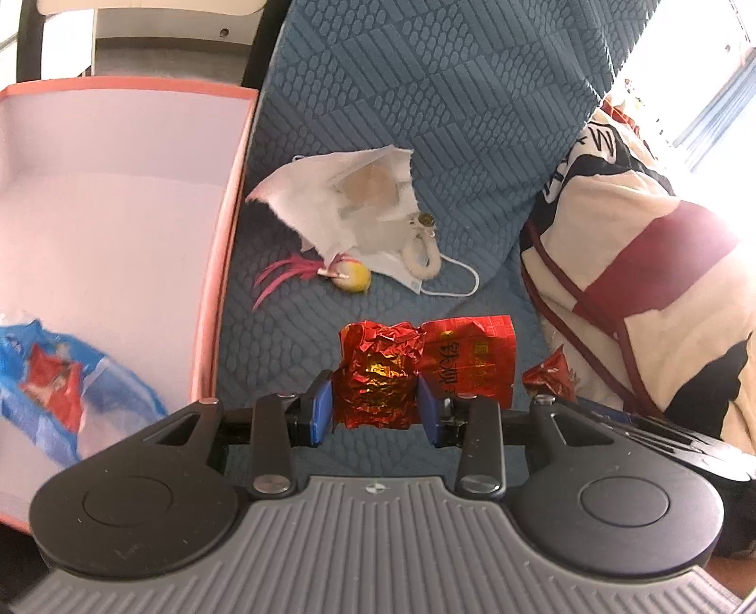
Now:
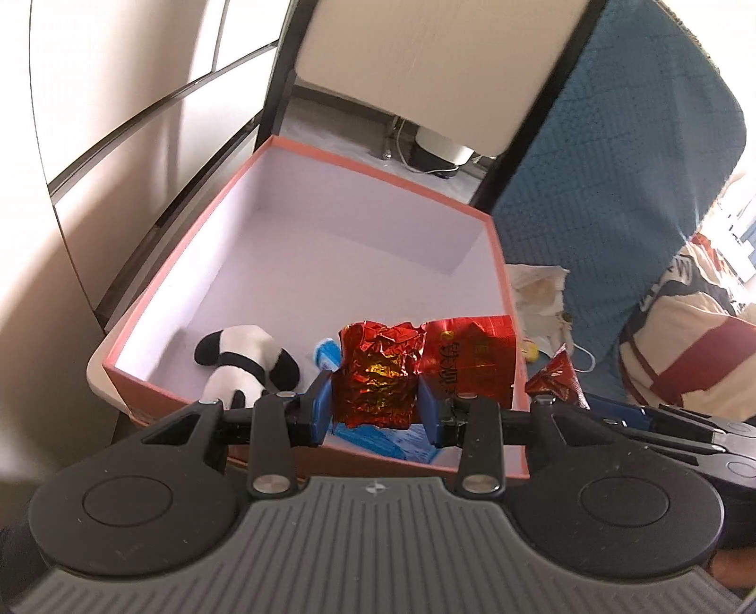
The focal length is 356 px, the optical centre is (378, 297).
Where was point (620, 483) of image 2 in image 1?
on the gripper
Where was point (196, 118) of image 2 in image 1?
out of view
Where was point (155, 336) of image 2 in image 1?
out of view
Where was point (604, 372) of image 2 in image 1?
[502, 292]
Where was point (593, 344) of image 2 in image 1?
[477, 254]
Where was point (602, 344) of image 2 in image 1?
[491, 253]
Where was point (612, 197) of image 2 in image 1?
[457, 31]
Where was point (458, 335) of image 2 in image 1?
moved
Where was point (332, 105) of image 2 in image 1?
[203, 49]
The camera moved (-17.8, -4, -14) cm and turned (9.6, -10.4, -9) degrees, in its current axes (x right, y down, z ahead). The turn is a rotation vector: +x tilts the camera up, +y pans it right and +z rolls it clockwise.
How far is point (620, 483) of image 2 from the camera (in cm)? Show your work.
In image 1: it moves with the camera, so can't triangulate
Depth ≈ 5.1 cm
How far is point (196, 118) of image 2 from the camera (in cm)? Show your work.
In image 1: out of view, so can't triangulate
Depth ≈ 48.6 cm
